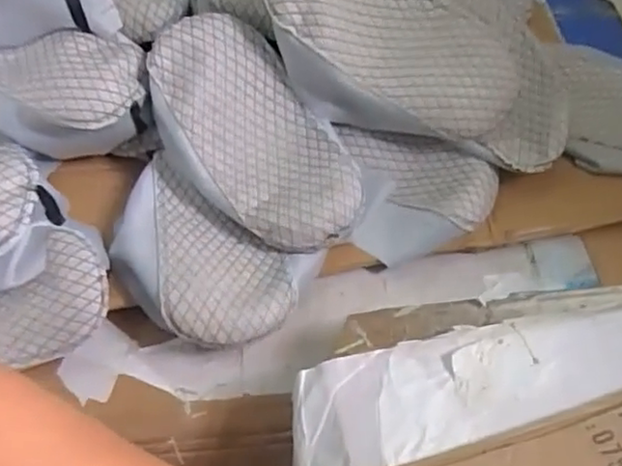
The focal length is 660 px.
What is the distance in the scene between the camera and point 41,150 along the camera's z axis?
81.1 centimetres

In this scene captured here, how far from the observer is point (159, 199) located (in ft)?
2.599

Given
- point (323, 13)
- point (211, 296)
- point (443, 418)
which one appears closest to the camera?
point (443, 418)

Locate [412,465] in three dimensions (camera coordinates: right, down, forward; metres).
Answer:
(0.086, 0.197, 0.545)

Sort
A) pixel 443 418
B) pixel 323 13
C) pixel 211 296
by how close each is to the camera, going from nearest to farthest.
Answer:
pixel 443 418 < pixel 211 296 < pixel 323 13

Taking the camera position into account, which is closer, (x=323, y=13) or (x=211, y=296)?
(x=211, y=296)

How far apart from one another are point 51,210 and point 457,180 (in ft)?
1.549

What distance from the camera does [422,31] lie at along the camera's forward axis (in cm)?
79.6

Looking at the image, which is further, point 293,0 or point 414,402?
point 293,0

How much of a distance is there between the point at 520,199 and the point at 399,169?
15.7 centimetres

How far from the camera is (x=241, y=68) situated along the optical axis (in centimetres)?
79.5

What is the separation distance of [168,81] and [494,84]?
386 millimetres

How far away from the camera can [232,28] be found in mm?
803

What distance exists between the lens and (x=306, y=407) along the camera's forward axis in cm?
59.7

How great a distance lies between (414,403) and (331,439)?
0.083 m

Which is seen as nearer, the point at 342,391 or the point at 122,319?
the point at 342,391

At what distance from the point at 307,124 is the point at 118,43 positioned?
24.9 cm

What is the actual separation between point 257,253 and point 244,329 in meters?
0.113

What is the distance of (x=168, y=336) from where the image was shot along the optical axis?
0.741m

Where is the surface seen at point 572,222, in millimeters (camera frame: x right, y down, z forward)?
(328, -13, 824)

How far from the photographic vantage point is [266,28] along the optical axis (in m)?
0.858

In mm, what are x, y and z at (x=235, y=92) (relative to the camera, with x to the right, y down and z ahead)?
(-89, -166, 791)

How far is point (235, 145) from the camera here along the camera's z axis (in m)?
0.789
